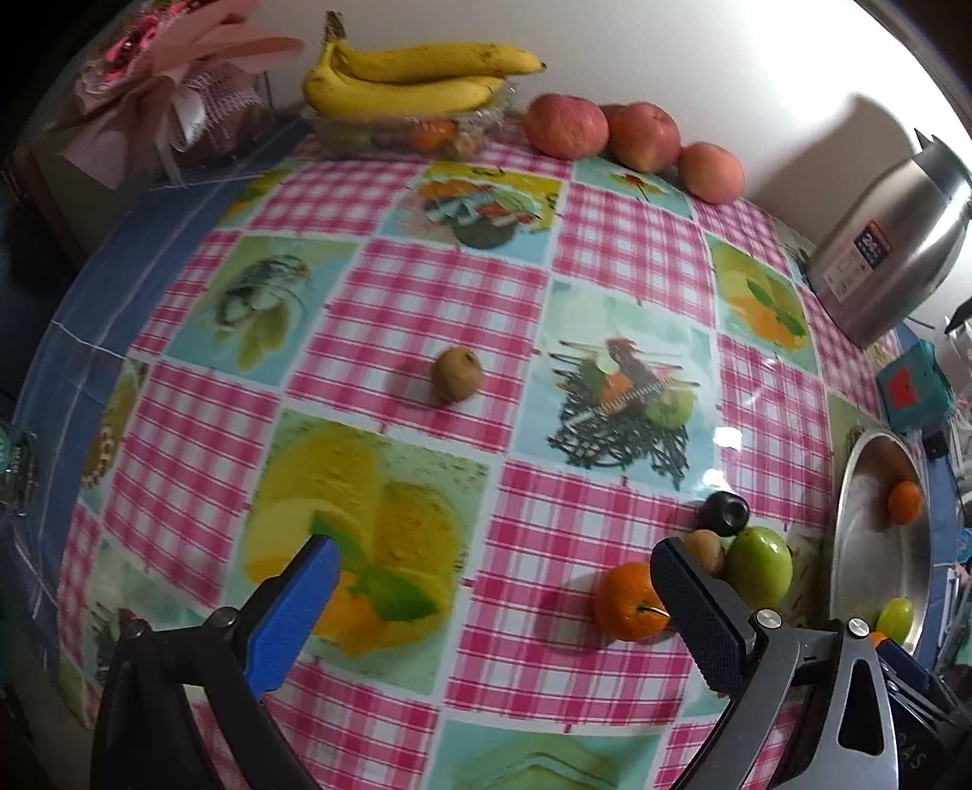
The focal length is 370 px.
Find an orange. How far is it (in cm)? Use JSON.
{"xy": [626, 596], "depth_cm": 13.6}
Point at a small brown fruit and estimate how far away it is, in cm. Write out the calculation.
Position in the image: (457, 371)
Edges: (456, 347), (456, 401)
Apparent span = 401 - 347 = 54 px
Actual span ~ 2.5 cm
Distance = focal length * actual span / apparent span = 370 * 2.5 / 54 = 17.1 cm
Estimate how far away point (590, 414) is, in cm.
19.1
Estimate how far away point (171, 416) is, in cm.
16.8
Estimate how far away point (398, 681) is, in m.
0.137
